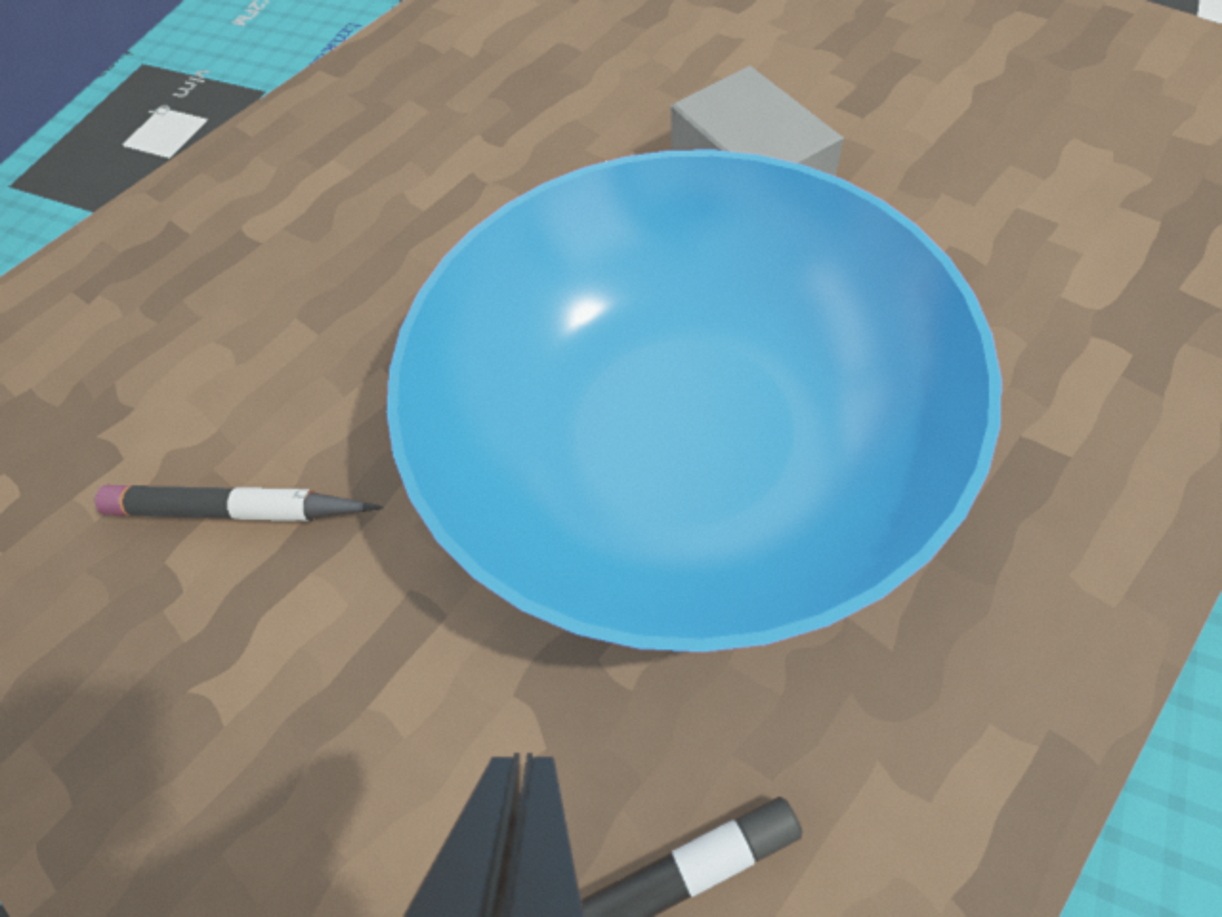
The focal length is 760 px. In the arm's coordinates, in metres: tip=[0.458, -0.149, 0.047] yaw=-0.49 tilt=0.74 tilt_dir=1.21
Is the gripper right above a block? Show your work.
Block: pixel (753, 123)
Spot straight below the gripper: (594, 828)
Error right in the image ≈ 0.059 m
Error up in the image ≈ 0.239 m
Image right, in the arm's axes = (cos(yaw), sin(yaw)) = (cos(-0.49), sin(-0.49)) = (0.882, -0.471)
Image up, in the arm's axes = (-sin(yaw), cos(yaw)) = (0.471, 0.882)
Move = error right * image right + error up * image up = 0.059 * (0.882, -0.471) + 0.239 * (0.471, 0.882) = (0.165, 0.183) m
Goal = tip + move = (0.458, -0.149) + (0.165, 0.183) = (0.623, 0.034) m
Distance to move = sqrt(0.165^2 + 0.183^2) = 0.246 m
Lined up (within 0.02 m)? 0.246 >= 0.02, so no
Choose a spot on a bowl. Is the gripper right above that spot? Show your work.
Bowl: pixel (694, 400)
Spot straight below the gripper: (594, 828)
Error right in the image ≈ 0.032 m
Error up in the image ≈ 0.131 m
Image right, in the arm's axes = (cos(yaw), sin(yaw)) = (cos(-0.49), sin(-0.49)) = (0.882, -0.471)
Image up, in the arm's axes = (-sin(yaw), cos(yaw)) = (0.471, 0.882)
Move = error right * image right + error up * image up = 0.032 * (0.882, -0.471) + 0.131 * (0.471, 0.882) = (0.090, 0.100) m
Goal = tip + move = (0.458, -0.149) + (0.090, 0.100) = (0.548, -0.049) m
Distance to move = sqrt(0.090^2 + 0.100^2) = 0.135 m
Lined up (within 0.02 m)? 0.135 >= 0.02, so no
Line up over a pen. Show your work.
Pen: pixel (224, 503)
Spot straight below the gripper: (594, 828)
Error right in the image ≈ -0.121 m
Error up in the image ≈ 0.094 m
Image right, in the arm's axes = (cos(yaw), sin(yaw)) = (cos(-0.49), sin(-0.49)) = (0.882, -0.471)
Image up, in the arm's axes = (-sin(yaw), cos(yaw)) = (0.471, 0.882)
Move = error right * image right + error up * image up = -0.121 * (0.882, -0.471) + 0.094 * (0.471, 0.882) = (-0.062, 0.140) m
Goal = tip + move = (0.458, -0.149) + (-0.062, 0.140) = (0.396, -0.009) m
Distance to move = sqrt((-0.062)^2 + 0.140^2) = 0.153 m
Lined up to begin with (within 0.02 m)? 0.153 >= 0.02, so no
